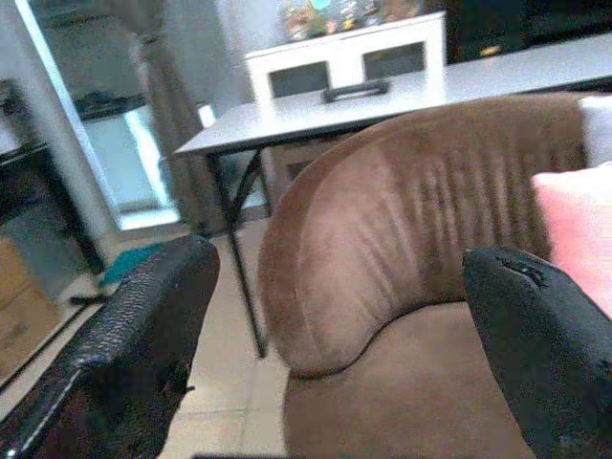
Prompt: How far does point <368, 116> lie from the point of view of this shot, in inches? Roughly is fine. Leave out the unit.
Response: 36

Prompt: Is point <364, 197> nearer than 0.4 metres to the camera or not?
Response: no

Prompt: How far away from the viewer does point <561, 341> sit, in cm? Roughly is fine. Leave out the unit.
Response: 6

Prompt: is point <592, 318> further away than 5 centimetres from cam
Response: yes

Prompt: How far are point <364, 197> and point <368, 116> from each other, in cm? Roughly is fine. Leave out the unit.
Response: 28

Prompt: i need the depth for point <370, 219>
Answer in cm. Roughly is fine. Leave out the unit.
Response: 72

